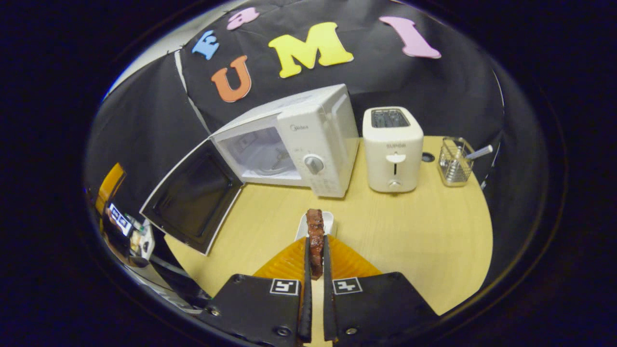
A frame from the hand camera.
What's nearer the camera in this picture, the spot at x=349, y=169 or the spot at x=234, y=215?
a) the spot at x=349, y=169
b) the spot at x=234, y=215
a) the spot at x=349, y=169
Work out how far the spot at x=230, y=144 is from the camera's viewpoint.
a) 23.1 centimetres
b) 71.7 centimetres
c) 33.7 centimetres
d) 49.2 centimetres
d) 49.2 centimetres
Which is closest to the camera between the spot at x=221, y=227 and the spot at x=305, y=249?
a) the spot at x=305, y=249
b) the spot at x=221, y=227
a) the spot at x=305, y=249
